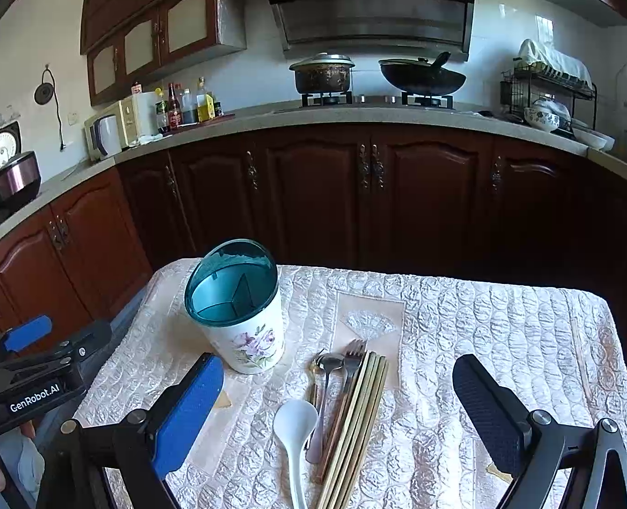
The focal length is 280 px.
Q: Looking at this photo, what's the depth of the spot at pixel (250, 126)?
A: 877 mm
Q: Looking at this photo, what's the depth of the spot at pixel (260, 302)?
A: 370 mm
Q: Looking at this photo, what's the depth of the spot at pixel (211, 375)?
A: 99 mm
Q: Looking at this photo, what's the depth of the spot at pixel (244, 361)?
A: 330 mm
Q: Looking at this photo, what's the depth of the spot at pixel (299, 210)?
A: 1020 mm
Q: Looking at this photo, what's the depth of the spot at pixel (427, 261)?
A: 991 mm
